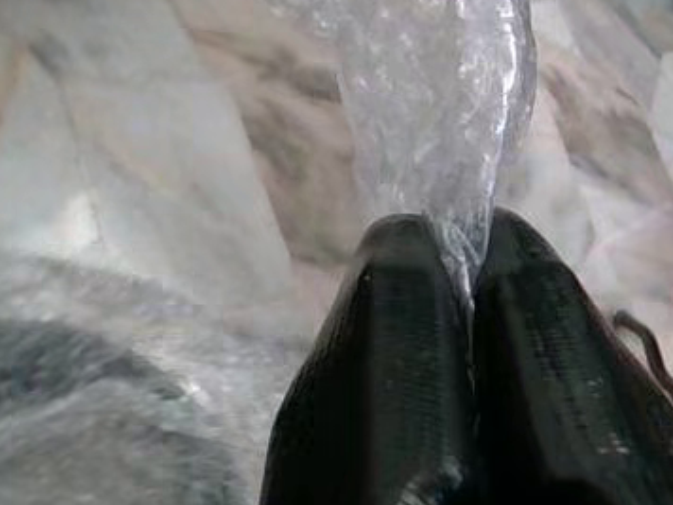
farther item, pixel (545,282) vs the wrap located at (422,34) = wrap located at (422,34)
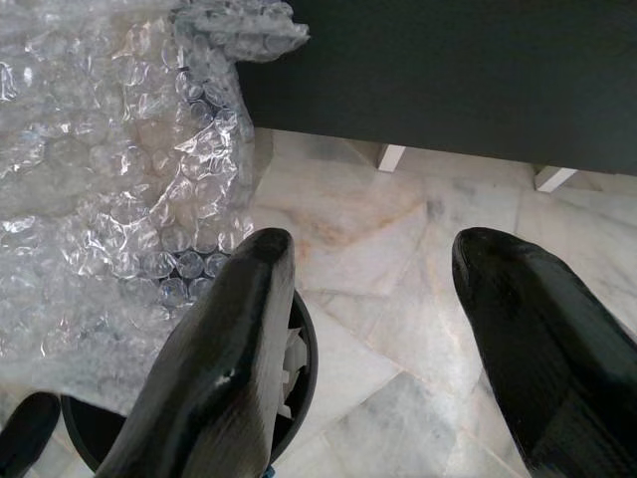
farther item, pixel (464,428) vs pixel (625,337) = pixel (464,428)
